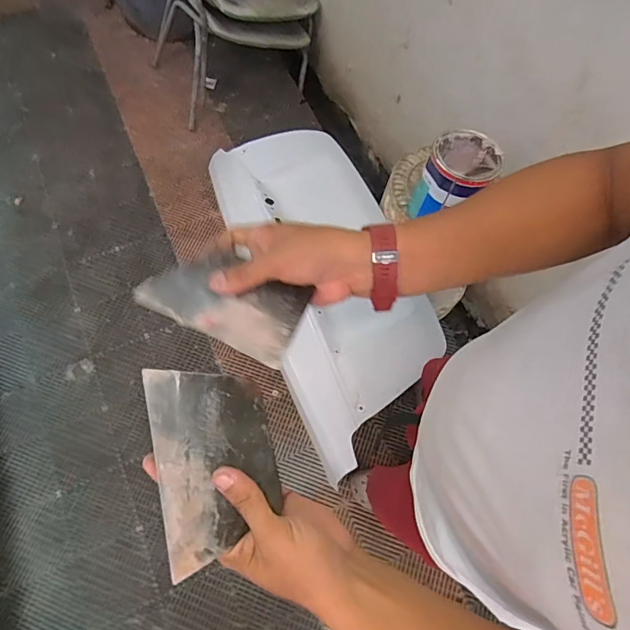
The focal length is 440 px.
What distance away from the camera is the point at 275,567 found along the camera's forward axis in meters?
0.310

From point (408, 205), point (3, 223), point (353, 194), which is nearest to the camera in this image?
point (408, 205)

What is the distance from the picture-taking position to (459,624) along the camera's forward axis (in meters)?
0.336

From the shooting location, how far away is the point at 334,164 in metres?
1.342

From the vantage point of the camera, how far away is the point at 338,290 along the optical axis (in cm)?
40.1

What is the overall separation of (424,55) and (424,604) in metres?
1.426

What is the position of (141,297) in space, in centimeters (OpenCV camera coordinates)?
(-15.1, -1.6, 38.1)

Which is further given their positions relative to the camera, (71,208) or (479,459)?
(71,208)

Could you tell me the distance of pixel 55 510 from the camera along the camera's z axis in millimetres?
1368

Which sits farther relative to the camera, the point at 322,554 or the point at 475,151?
the point at 475,151

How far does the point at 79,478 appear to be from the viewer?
1.400m

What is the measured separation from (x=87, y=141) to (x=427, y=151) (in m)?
1.540

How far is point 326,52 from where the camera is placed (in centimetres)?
202.4

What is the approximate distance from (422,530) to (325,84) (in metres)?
2.153

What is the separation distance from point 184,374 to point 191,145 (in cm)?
182.6

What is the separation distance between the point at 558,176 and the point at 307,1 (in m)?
1.895

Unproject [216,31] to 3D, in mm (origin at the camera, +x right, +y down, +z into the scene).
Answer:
(-374, -1077, 1668)

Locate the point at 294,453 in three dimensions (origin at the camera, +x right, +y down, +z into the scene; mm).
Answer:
(-68, 452, 1430)

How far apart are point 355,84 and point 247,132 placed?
0.522m

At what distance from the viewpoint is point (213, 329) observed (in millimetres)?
363

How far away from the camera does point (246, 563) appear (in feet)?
1.053

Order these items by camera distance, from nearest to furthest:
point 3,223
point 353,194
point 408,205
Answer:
1. point 408,205
2. point 353,194
3. point 3,223
